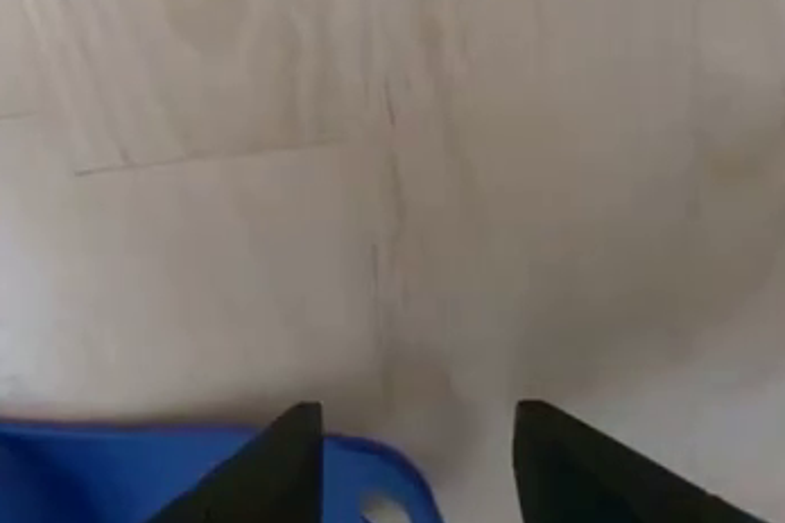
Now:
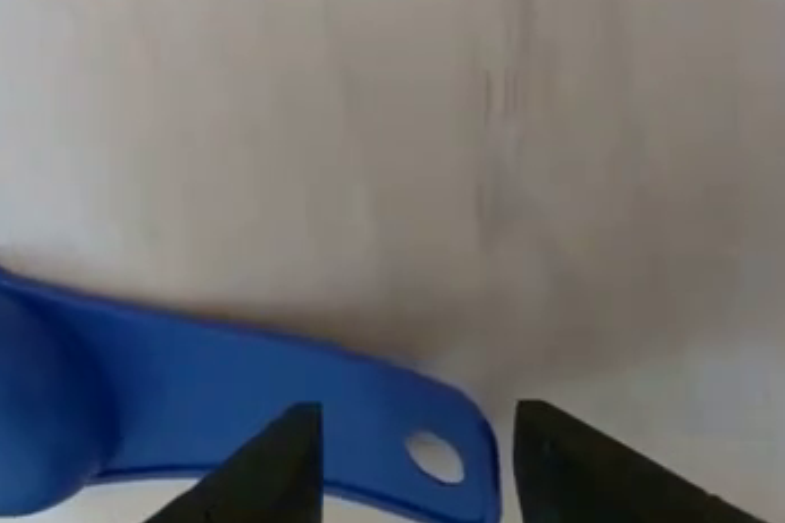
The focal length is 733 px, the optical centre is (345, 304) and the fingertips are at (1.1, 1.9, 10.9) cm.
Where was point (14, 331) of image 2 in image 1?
out of view
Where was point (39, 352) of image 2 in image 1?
[22, 484]
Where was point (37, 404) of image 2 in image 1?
out of view
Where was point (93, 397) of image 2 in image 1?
[76, 516]
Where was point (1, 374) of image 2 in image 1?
out of view
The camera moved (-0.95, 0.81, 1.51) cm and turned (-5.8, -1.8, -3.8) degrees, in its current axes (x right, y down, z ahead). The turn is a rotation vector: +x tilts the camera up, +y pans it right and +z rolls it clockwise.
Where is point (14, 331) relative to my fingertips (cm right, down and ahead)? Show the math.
Match in image 1: out of view, so can't triangulate
Estimated depth ≈ 12.9 cm
Right of the camera = (x - centre x) * depth / focal length = (14 - 345) * 12.9 / 733 = -5.8 cm
Down from the camera = (y - centre y) * depth / focal length = (331 - 304) * 12.9 / 733 = 0.5 cm
Offset = (right, down, depth) - fingertips = (-5.8, 0.5, 12.9) - (1.1, 1.9, 10.9) = (-6.9, -1.4, 2.0) cm
Between the fingers? no
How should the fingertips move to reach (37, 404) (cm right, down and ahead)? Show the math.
Match in image 1: out of view, so can't triangulate
Estimated depth ≈ 12.8 cm
Right of the camera = (x - centre x) * depth / focal length = (37 - 345) * 12.8 / 733 = -5.4 cm
Down from the camera = (y - centre y) * depth / focal length = (404 - 304) * 12.8 / 733 = 1.7 cm
Offset = (right, down, depth) - fingertips = (-5.4, 1.7, 12.8) - (1.1, 1.9, 10.9) = (-6.5, -0.2, 1.9) cm
Between the fingers? no
